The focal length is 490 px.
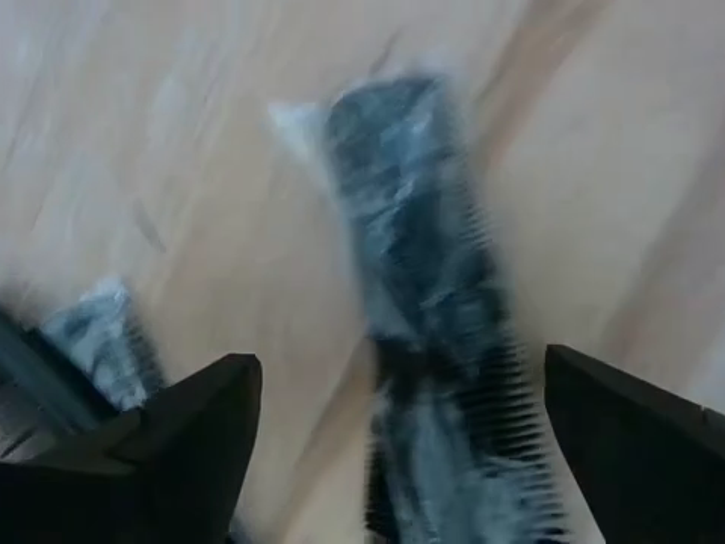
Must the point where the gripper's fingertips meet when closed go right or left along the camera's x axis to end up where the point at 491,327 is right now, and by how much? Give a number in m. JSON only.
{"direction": "right", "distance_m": 0.020}

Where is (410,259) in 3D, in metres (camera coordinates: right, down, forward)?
(0.010, -0.003, 0.107)

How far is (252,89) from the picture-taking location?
4.26 inches

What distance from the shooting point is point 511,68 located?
103 mm

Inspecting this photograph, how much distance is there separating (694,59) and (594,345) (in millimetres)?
62

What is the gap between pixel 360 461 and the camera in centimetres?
11.7

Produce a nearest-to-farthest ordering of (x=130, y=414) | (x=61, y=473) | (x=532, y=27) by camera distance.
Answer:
(x=61, y=473)
(x=130, y=414)
(x=532, y=27)

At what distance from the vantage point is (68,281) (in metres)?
0.118

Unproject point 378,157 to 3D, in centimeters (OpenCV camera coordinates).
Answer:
(0.3, -2.5, 10.6)

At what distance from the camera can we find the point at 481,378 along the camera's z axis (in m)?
0.108

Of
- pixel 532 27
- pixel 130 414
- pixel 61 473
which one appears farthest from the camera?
pixel 532 27

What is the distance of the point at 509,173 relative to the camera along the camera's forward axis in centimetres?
10.6

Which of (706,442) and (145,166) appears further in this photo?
(145,166)

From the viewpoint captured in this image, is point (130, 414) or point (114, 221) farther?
point (114, 221)

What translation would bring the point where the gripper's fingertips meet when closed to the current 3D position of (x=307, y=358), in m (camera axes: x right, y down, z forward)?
(-0.022, 0.000, 0.006)

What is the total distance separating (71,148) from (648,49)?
129 millimetres

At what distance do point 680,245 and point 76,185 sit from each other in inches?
5.39

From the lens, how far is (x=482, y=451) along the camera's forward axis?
0.109 metres

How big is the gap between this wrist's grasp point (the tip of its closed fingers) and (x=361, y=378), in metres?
0.011

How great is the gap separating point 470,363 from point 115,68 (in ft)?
0.341

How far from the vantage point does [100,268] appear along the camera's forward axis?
11.7cm

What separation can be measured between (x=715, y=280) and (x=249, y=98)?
0.108 meters

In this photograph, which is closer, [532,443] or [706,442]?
[706,442]

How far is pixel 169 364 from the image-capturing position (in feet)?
0.389

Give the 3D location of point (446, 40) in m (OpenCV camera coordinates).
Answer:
(0.018, -0.049, 0.103)

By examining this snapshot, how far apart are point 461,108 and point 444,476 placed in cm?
8.1

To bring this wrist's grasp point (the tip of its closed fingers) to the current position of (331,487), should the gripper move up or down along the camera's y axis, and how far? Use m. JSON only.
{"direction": "down", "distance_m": 0.033}
